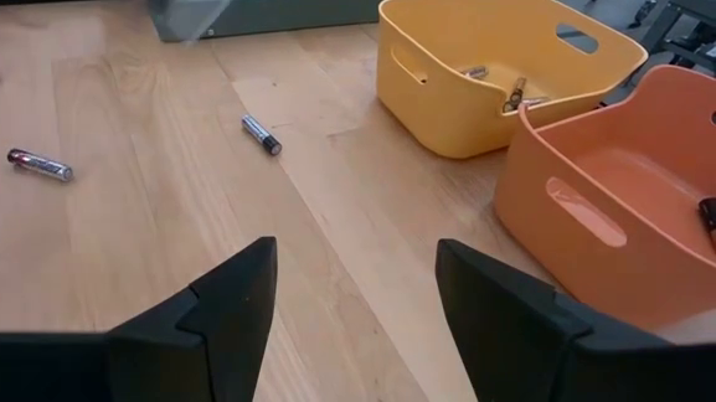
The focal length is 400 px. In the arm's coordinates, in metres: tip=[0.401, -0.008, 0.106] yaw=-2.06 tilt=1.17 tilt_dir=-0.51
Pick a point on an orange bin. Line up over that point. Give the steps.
Orange bin: at (618, 263)
Spot straight below the gripper: (330, 395)
Gap right in the picture ≈ 0.140 m
Gap up in the picture ≈ 0.048 m
Picture right, in the arm's axes = (cos(yaw), sin(yaw)) = (cos(-2.06), sin(-2.06)) = (-0.470, -0.883)
Picture up, in the arm's axes = (-sin(yaw), cos(yaw)) = (0.883, -0.470)
Move = gap right * picture right + gap up * picture up = 0.140 * (-0.470, -0.883) + 0.048 * (0.883, -0.470) = (-0.023, -0.146) m
Target = tip + move = (0.401, -0.008) + (-0.023, -0.146) = (0.378, -0.154) m
Length of the move = sqrt((-0.023)^2 + (-0.146)^2) = 0.148 m
Lined up before moving (within 0.02 m)? 0.148 >= 0.02, so no
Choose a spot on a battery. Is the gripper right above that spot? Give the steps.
Battery: at (22, 159)
Spot straight below the gripper: (330, 395)
Gap right in the picture ≈ -0.198 m
Gap up in the picture ≈ 0.128 m
Picture right, in the arm's axes = (cos(yaw), sin(yaw)) = (cos(-2.06), sin(-2.06)) = (-0.470, -0.883)
Picture up, in the arm's axes = (-sin(yaw), cos(yaw)) = (0.883, -0.470)
Move = gap right * picture right + gap up * picture up = -0.198 * (-0.470, -0.883) + 0.128 * (0.883, -0.470) = (0.206, 0.115) m
Target = tip + move = (0.401, -0.008) + (0.206, 0.115) = (0.607, 0.107) m
Length of the move = sqrt(0.206^2 + 0.115^2) = 0.236 m
Lined up (within 0.02 m)? 0.236 >= 0.02, so no
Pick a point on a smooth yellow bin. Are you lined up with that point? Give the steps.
Smooth yellow bin: at (447, 31)
Spot straight below the gripper: (330, 395)
Gap right in the picture ≈ 0.112 m
Gap up in the picture ≈ 0.310 m
Picture right, in the arm's axes = (cos(yaw), sin(yaw)) = (cos(-2.06), sin(-2.06)) = (-0.470, -0.883)
Picture up, in the arm's axes = (-sin(yaw), cos(yaw)) = (0.883, -0.470)
Move = gap right * picture right + gap up * picture up = 0.112 * (-0.470, -0.883) + 0.310 * (0.883, -0.470) = (0.221, -0.245) m
Target = tip + move = (0.401, -0.008) + (0.221, -0.245) = (0.622, -0.253) m
Length of the move = sqrt(0.221^2 + (-0.245)^2) = 0.330 m
Lined up (within 0.02 m)? 0.330 >= 0.02, so no
